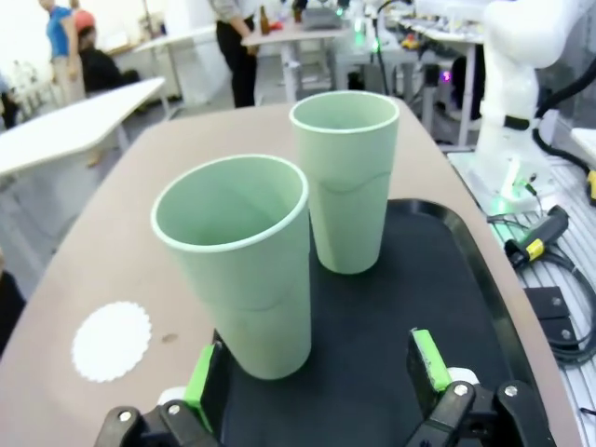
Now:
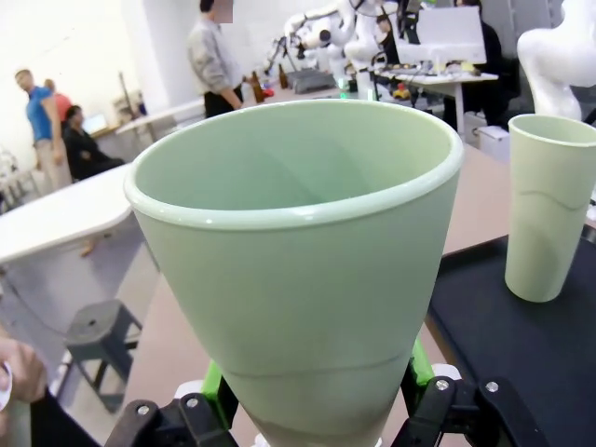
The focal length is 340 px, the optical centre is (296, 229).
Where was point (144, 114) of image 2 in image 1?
[165, 34]
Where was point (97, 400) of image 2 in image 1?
hidden
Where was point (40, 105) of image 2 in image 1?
[59, 24]
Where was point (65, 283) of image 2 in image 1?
[69, 192]
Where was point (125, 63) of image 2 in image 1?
out of view
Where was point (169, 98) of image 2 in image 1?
[190, 20]
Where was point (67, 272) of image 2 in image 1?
[72, 181]
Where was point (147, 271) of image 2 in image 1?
hidden
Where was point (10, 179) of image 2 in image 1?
[29, 90]
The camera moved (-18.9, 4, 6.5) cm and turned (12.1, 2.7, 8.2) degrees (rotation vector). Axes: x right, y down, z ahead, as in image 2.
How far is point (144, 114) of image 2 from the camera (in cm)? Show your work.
Match in image 1: (165, 34)
Lens distortion: too large to triangulate
Depth by eye: about 350.3 cm
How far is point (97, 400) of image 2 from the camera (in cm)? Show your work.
Match in image 1: hidden, so can't triangulate
Depth by eye: about 124.6 cm
